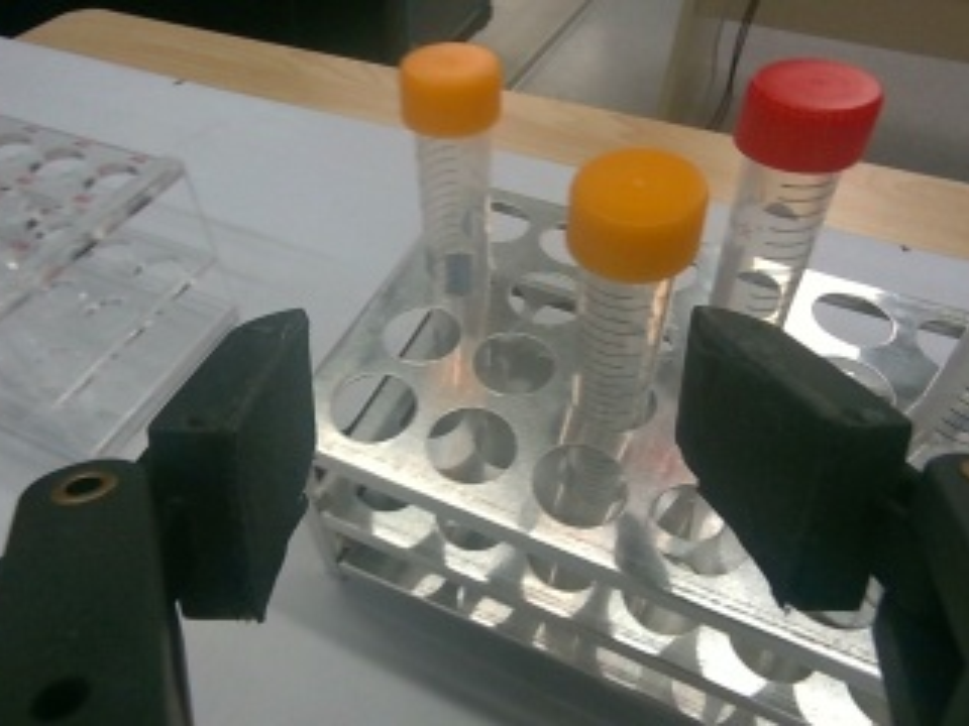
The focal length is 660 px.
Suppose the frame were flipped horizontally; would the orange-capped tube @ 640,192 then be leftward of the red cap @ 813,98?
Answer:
no
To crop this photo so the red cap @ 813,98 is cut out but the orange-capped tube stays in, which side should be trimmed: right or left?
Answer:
right
